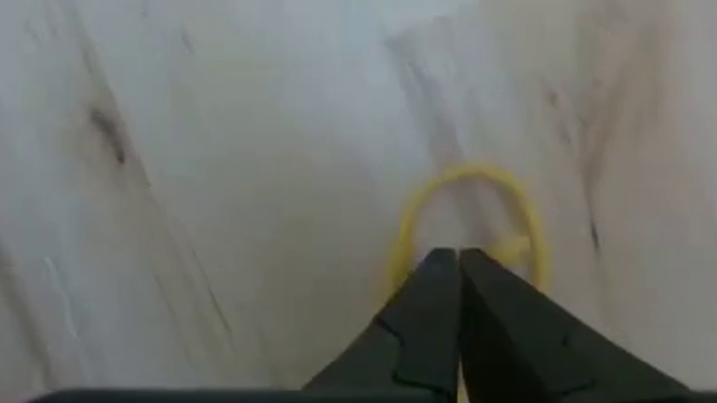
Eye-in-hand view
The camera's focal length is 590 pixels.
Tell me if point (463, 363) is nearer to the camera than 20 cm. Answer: yes
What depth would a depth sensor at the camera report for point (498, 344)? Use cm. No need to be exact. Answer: It's 8 cm away.
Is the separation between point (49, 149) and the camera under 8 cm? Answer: no
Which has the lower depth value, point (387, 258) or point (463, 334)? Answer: Point (463, 334) is nearer the lens.
